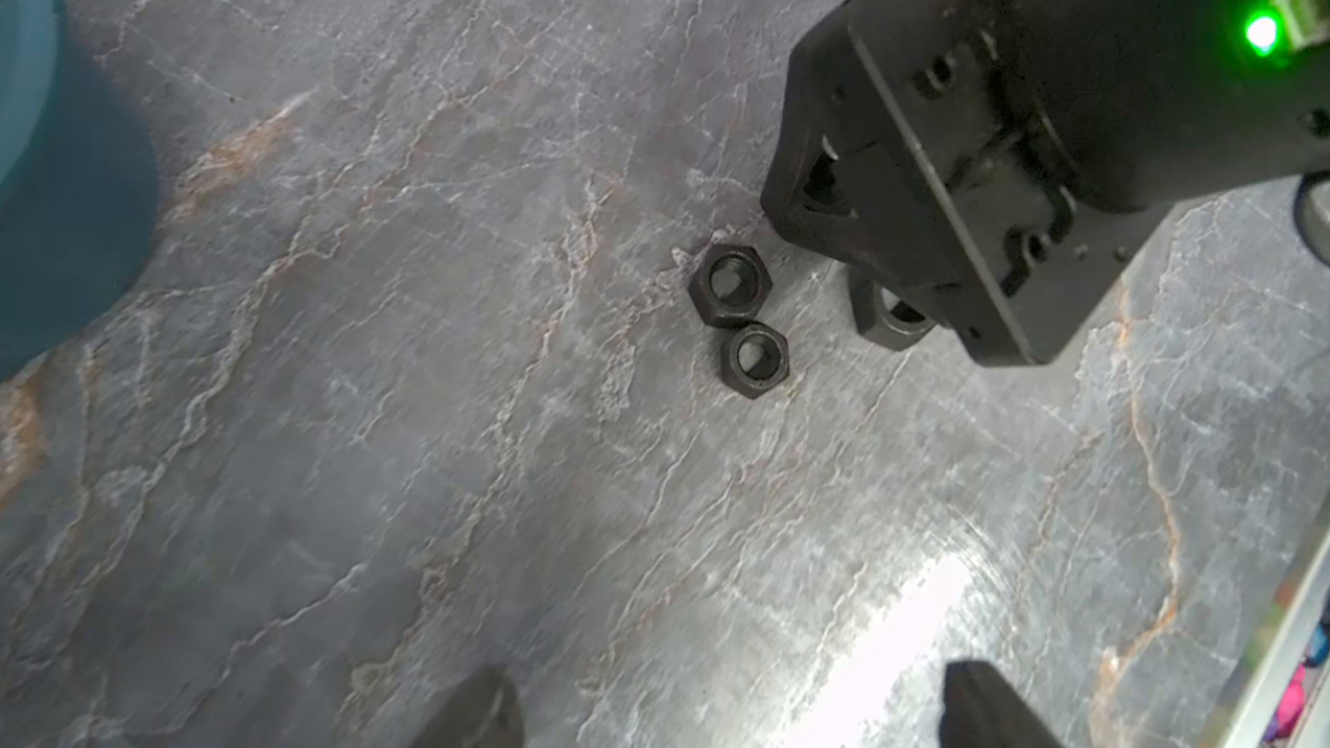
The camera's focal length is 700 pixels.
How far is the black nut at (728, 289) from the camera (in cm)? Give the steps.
Actual span ≈ 2.4 cm
Edges: (707, 324), (754, 250)
Apparent span = √((754 − 707)² + (324 − 250)²) = 88 px
Distance = focal length × actual span / apparent span = 700 × 2.4 / 88 = 19.1 cm
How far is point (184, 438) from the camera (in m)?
0.169
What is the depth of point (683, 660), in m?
0.180
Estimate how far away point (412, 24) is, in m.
0.210
